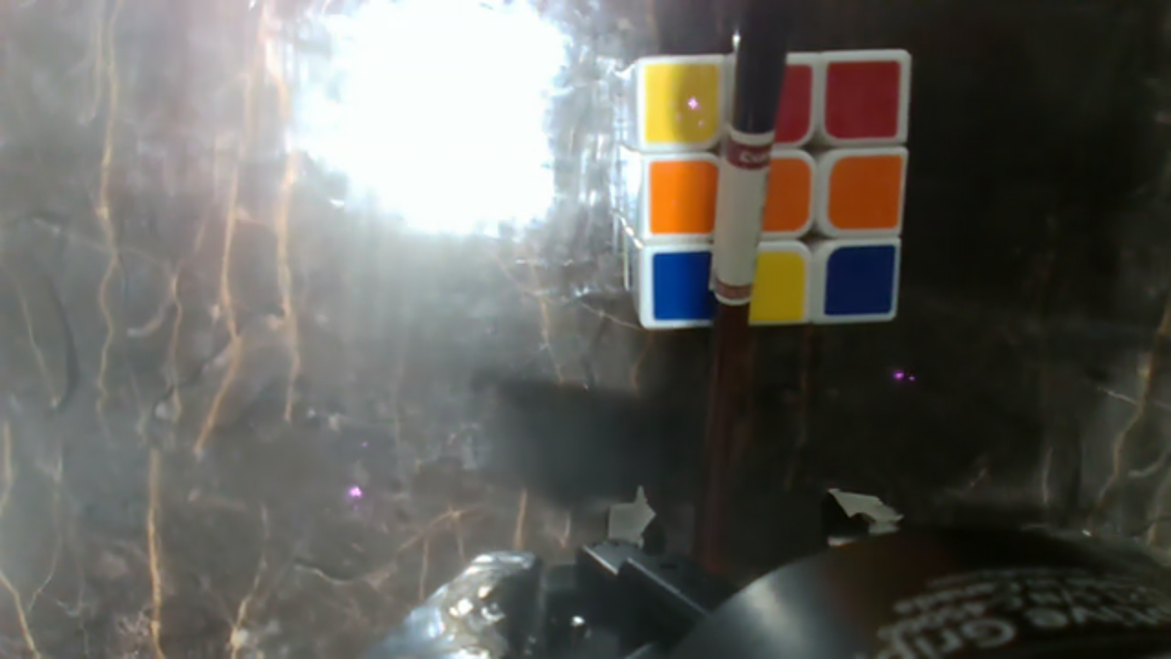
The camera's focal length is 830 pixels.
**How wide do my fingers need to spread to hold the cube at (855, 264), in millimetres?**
17 mm

